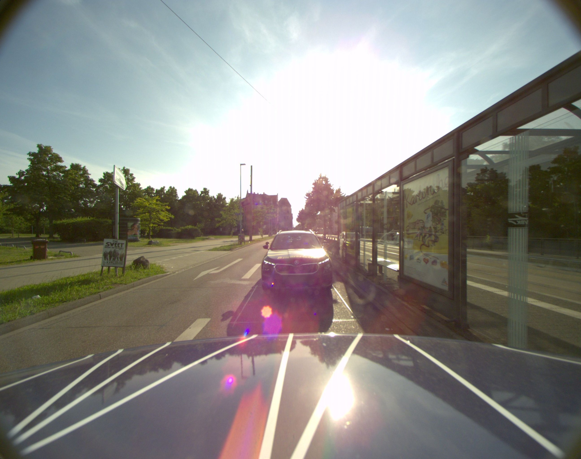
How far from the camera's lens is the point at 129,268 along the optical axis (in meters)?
8.03

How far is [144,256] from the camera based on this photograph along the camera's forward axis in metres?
12.1

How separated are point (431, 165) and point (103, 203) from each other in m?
49.9

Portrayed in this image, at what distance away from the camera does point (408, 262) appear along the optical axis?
365 cm

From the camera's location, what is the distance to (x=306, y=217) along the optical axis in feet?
113

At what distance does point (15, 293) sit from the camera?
5158 mm

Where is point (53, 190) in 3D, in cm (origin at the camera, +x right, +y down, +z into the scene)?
(-3788, -656, 3239)

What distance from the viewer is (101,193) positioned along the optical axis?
40.0 m

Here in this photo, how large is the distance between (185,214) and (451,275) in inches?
2069

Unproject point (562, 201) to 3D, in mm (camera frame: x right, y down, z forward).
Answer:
(23913, -2660, 18031)

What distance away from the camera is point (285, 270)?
453cm

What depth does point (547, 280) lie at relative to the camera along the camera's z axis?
715cm

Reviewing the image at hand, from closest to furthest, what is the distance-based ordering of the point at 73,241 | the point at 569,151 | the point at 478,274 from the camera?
the point at 569,151 < the point at 478,274 < the point at 73,241

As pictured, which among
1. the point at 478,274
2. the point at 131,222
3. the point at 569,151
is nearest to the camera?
the point at 569,151

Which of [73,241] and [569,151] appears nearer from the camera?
[569,151]

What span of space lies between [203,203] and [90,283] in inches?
2183

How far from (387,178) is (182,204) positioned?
178 ft

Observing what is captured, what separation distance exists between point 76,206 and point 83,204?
0.97 meters

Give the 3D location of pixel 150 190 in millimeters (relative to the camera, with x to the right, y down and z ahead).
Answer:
(-30244, -8860, 43827)

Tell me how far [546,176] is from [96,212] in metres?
60.0

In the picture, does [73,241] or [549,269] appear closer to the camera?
[549,269]

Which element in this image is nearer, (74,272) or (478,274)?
(74,272)

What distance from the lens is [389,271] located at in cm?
490
